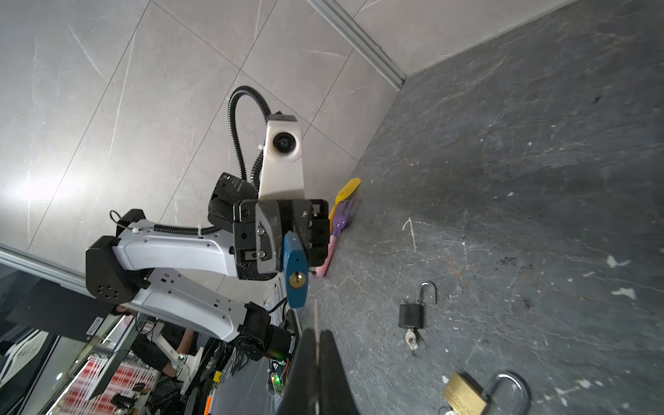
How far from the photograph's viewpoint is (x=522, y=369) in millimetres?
208

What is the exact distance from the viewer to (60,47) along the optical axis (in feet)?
1.894

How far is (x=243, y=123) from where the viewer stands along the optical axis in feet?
2.356

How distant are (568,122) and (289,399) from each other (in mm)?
393

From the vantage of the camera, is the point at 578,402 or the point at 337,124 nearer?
the point at 578,402

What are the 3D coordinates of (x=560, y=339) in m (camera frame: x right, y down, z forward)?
(0.207, 0.105, 0.197)

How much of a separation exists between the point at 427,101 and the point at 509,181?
32.6cm

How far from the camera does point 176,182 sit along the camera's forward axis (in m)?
0.702

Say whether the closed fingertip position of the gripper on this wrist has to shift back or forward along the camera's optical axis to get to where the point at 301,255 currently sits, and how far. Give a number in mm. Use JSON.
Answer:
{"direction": "forward", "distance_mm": 52}

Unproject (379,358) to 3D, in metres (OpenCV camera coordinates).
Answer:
(0.090, 0.206, 0.338)

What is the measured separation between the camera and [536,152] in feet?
0.936

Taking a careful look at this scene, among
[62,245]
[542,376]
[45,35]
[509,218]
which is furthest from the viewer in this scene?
[62,245]

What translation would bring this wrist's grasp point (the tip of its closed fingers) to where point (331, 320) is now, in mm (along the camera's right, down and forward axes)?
(29, 165, 379)

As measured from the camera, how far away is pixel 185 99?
26.15 inches

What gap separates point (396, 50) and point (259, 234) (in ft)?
2.388

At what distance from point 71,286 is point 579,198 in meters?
1.103

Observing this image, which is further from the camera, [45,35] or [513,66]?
[45,35]

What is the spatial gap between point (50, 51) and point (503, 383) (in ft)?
3.425

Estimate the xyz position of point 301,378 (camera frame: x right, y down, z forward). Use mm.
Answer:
(-5, 47, 68)

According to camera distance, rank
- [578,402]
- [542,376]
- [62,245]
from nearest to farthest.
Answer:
[578,402] → [542,376] → [62,245]

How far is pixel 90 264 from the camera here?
0.344 metres

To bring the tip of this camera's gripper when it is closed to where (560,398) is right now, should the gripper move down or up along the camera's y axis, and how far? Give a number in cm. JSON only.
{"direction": "down", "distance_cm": 8.9}

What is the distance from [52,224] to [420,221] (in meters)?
0.950

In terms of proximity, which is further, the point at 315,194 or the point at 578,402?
the point at 315,194

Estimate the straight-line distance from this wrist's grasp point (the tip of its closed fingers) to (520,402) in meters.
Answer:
0.230

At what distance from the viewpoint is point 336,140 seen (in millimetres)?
797

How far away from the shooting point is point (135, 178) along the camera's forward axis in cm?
67.3
